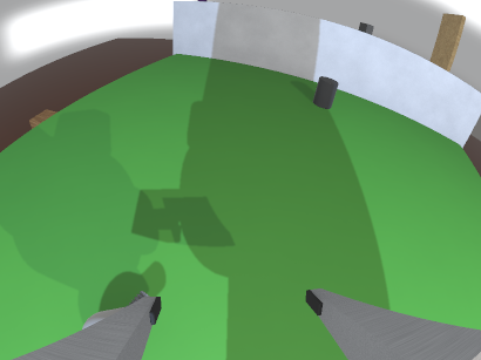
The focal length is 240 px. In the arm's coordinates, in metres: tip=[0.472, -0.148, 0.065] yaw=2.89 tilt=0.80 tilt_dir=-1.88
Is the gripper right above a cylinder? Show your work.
Cylinder: pixel (325, 93)
Spot straight below the gripper: (225, 325)
Error right in the picture ~ 0.175 m
Error up in the picture ~ 0.301 m
Picture right, in the arm's axes = (cos(yaw), sin(yaw)) = (cos(2.89), sin(2.89)) = (-0.969, 0.249)
Picture up, in the arm's axes = (-sin(yaw), cos(yaw)) = (-0.249, -0.969)
Move = error right * picture right + error up * picture up = 0.175 * (-0.969, 0.249) + 0.301 * (-0.249, -0.969) = (-0.245, -0.248) m
Target = tip + move = (0.472, -0.148) + (-0.245, -0.248) = (0.227, -0.396) m
Length of the move = sqrt((-0.245)**2 + (-0.248)**2) = 0.349 m
Lined up (within 0.02 m)? 0.349 >= 0.02, so no
